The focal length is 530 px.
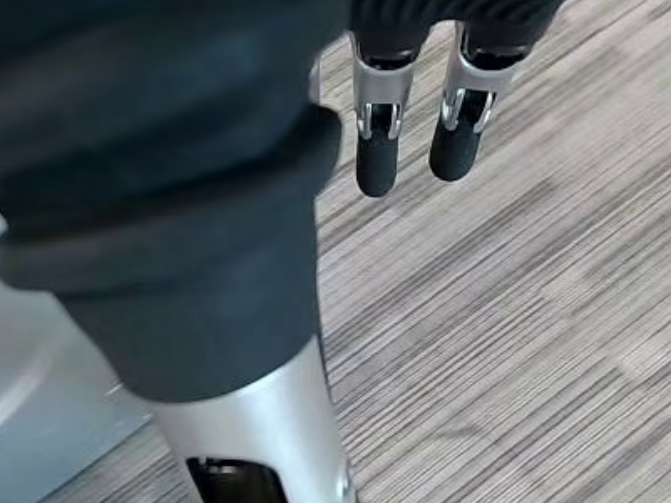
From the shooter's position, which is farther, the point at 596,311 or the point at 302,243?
the point at 596,311

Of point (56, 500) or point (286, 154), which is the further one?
point (56, 500)

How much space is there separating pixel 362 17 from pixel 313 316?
0.045 m

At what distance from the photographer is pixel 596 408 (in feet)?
1.971

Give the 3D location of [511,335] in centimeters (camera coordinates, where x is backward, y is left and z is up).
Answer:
(-65.0, -21.6, -10.4)

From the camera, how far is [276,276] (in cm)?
6.4

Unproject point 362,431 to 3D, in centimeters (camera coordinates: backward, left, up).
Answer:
(-60.8, -3.2, -21.5)

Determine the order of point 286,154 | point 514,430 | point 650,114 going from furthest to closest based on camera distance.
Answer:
point 650,114 > point 514,430 > point 286,154

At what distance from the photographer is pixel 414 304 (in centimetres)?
68.4

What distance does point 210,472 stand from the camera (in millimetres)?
75

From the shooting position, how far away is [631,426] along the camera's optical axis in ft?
1.931

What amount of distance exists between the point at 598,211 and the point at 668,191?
0.094 meters

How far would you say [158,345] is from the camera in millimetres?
61

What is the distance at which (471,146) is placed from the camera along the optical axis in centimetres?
16.9

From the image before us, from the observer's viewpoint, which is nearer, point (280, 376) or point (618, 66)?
point (280, 376)

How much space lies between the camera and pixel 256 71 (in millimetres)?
53

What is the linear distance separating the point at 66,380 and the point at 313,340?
0.448m

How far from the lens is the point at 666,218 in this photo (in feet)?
2.311

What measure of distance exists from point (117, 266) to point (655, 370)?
2.302ft

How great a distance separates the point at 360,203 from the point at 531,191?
0.765 feet

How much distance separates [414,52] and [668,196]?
2.342ft

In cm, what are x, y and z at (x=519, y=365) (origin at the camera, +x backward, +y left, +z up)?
(-63.2, -22.2, -13.8)

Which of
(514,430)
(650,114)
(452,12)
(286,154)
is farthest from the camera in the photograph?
(650,114)
